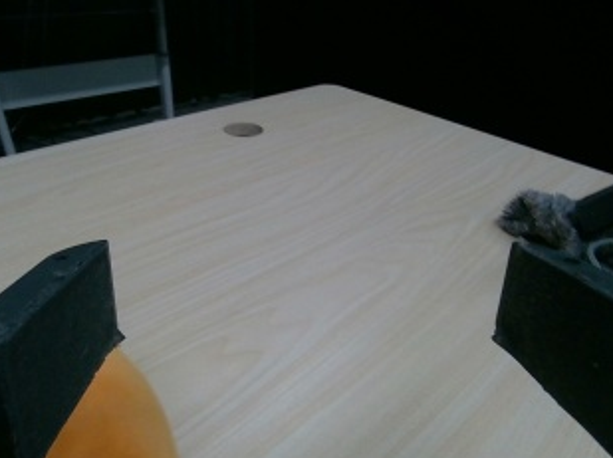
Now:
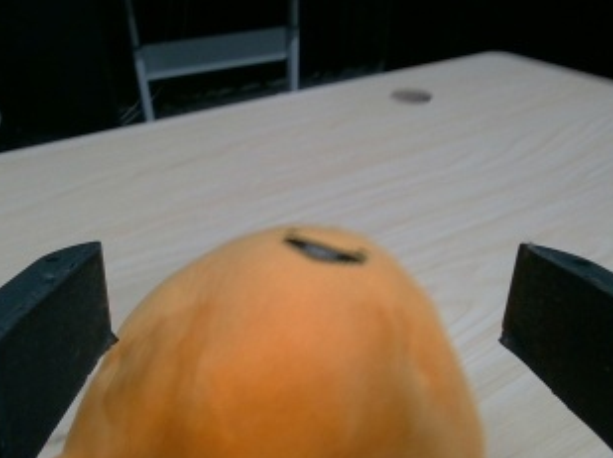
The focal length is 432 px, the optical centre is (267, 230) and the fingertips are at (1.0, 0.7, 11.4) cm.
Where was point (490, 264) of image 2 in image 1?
[288, 305]
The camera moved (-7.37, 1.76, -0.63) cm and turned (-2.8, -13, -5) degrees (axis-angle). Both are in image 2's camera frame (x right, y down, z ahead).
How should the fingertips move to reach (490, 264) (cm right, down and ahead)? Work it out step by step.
In image 1: (288, 305)
Lens distortion: small
With the camera's turn undone = (288, 305) rotated by (2.8, 13, 5) degrees = (382, 292)
Parallax in x = 382 − 490 = -108 px
Pixels from centre = 382 − 267 = 115 px
Depth = (focal length × move right − pixels from centre × move ahead) ÷ parallax = (432 × (-7.37) − 115 × (-0.63)) ÷ (-108) = (-3183.84 − (-72.45)) ÷ (-108) = -3111.39 ÷ (-108) = 28.8 cm
Right of the camera = (x − centre x) × depth ÷ focal length = (490 − 267) × 28.8 ÷ 432 = 14.9 cm
Down from the camera = (y − centre y) × depth ÷ focal length = (264 − 230) × 28.8 ÷ 432 = 2.3 cm
From the fingertips = (right, down, depth) − fingertips = (14.9, 2.3, 28.8) − (1.0, 0.7, 11.4) = (13.9, 1.6, 17.4) cm
Would closing now pinch that exact spot? no
